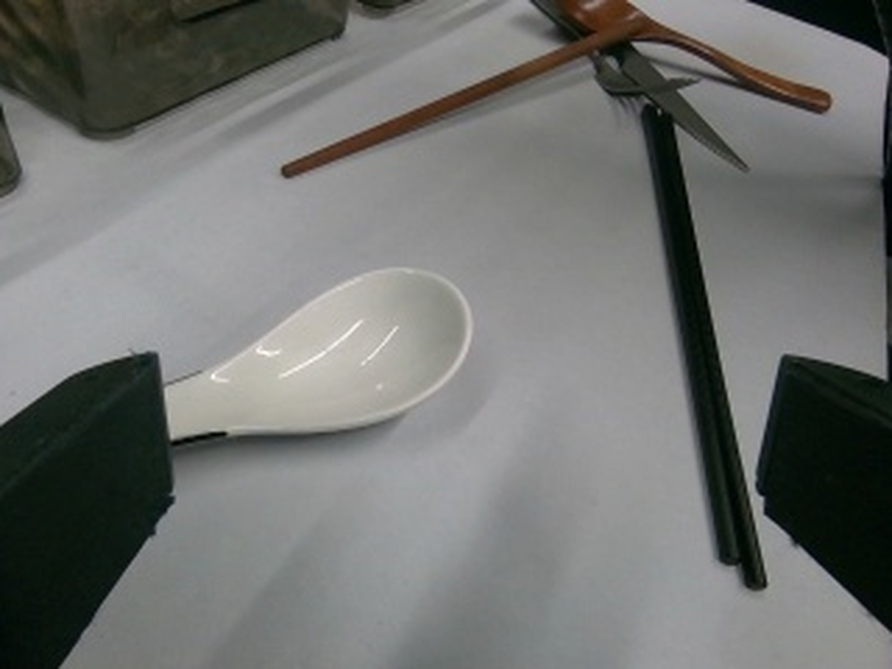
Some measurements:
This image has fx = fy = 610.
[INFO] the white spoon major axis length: 0.071m
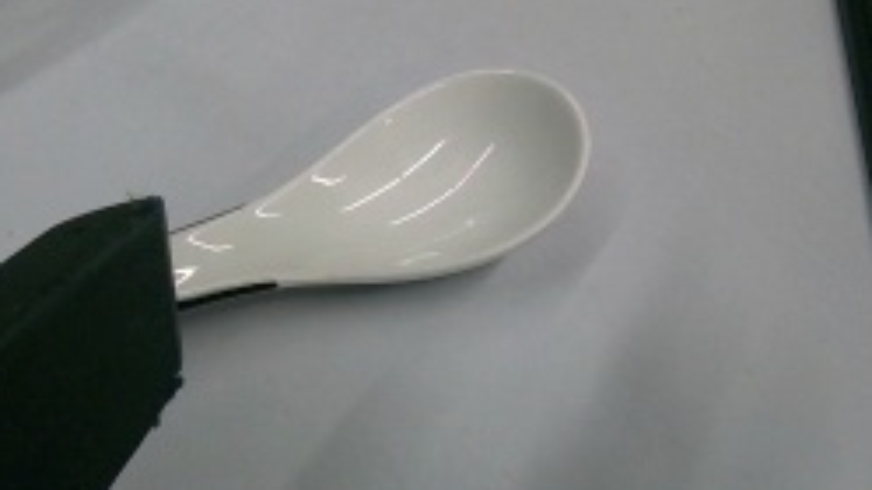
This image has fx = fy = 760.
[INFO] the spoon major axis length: 0.069m
